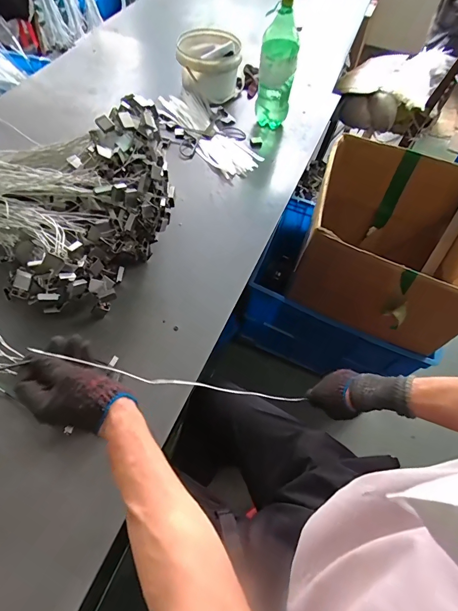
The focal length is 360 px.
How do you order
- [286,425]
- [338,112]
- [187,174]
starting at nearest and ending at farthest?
[286,425] → [187,174] → [338,112]

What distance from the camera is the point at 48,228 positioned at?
27.91 inches

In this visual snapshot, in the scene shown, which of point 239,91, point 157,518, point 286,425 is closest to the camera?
point 157,518

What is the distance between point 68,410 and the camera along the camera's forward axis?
40.3cm

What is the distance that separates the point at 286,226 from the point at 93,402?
4.364 feet

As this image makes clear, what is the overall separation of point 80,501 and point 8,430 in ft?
0.569

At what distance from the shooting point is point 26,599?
1.742 feet

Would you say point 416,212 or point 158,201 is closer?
point 158,201

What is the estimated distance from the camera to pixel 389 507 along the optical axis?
1.159ft

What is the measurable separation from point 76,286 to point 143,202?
213mm

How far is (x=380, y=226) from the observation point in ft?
4.495

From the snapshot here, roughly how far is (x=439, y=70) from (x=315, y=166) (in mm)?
786

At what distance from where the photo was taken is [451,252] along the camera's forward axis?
144.1cm

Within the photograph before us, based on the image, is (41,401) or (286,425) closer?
(41,401)

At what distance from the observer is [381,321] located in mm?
1056

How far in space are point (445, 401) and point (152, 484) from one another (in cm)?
43.9

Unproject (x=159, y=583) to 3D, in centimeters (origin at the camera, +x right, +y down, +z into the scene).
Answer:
(-6.4, 25.5, 33.1)

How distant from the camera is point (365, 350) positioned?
122.1 cm

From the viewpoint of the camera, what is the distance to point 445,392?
539 millimetres

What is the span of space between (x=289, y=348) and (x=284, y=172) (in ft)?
2.258

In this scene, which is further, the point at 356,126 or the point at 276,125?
the point at 356,126

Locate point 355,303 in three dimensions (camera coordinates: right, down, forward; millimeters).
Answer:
(364, -8, 1040)

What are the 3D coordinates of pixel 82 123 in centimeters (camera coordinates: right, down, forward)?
(-51.9, -64.4, 127.0)
